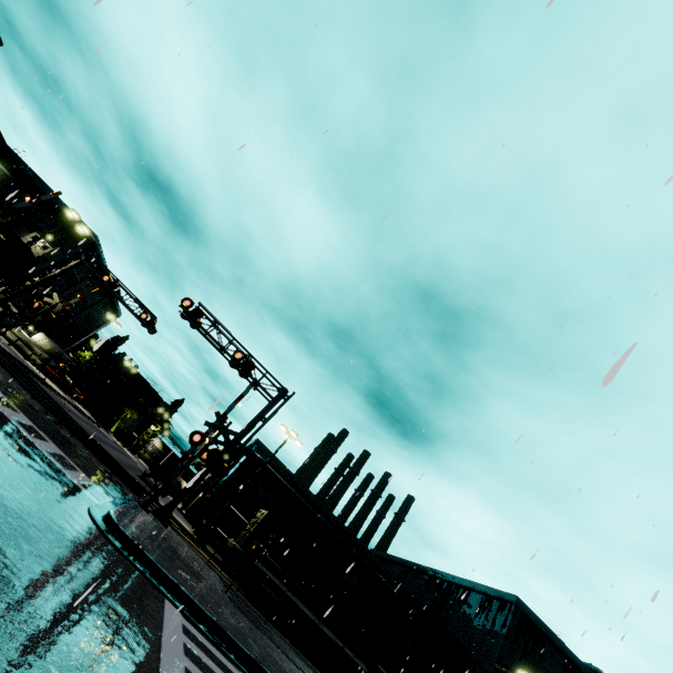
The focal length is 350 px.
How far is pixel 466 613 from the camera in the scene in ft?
133

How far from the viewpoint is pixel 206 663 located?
667 centimetres

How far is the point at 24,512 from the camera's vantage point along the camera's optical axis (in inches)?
221

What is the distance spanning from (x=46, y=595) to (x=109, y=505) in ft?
27.3

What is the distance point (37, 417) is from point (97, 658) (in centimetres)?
1439

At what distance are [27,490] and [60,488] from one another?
2.32m

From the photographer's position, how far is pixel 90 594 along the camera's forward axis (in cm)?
509

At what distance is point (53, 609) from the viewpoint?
4.03m

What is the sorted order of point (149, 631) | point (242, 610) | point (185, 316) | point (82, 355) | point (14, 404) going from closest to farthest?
point (149, 631), point (14, 404), point (242, 610), point (185, 316), point (82, 355)

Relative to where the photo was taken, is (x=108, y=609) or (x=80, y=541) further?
(x=80, y=541)

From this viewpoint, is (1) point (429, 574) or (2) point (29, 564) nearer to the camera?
(2) point (29, 564)

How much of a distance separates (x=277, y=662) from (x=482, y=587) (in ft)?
129

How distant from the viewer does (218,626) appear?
850 centimetres

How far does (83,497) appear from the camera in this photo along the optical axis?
31.7 feet

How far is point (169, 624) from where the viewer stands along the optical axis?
6.75 m

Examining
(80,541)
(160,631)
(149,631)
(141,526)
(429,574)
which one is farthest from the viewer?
(429,574)

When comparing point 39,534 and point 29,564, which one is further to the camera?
point 39,534

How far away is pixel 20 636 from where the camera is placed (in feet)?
10.6

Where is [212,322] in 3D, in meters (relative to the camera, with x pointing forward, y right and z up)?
(21.36, -7.50, 0.84)

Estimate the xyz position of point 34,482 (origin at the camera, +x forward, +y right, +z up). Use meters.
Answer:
(7.28, -6.21, -3.02)

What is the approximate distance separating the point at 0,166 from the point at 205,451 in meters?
51.4

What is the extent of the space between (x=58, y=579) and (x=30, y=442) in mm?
7099

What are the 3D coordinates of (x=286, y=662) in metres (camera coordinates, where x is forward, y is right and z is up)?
(12.21, -1.75, -11.33)
